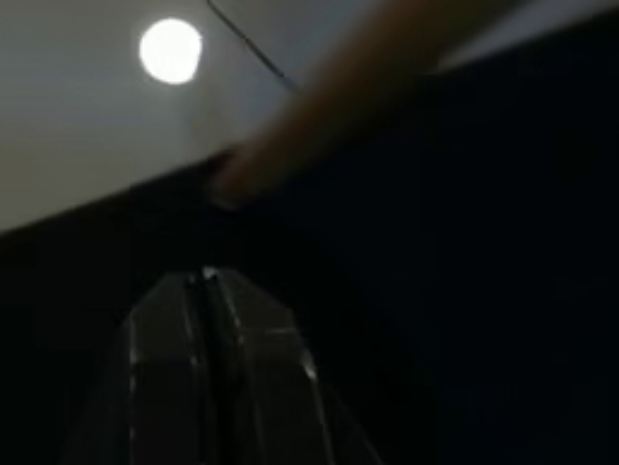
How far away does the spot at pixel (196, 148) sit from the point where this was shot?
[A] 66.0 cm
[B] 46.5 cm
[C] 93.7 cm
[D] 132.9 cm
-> [A] 66.0 cm
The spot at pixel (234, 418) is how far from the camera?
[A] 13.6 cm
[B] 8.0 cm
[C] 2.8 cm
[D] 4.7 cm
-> [B] 8.0 cm
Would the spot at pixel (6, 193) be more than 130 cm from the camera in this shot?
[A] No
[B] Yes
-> [A] No
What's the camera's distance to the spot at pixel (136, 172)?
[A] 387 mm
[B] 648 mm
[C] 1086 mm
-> [B] 648 mm
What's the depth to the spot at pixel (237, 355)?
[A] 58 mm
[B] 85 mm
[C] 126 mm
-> [B] 85 mm
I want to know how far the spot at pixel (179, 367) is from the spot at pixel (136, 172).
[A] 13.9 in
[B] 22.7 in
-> [B] 22.7 in
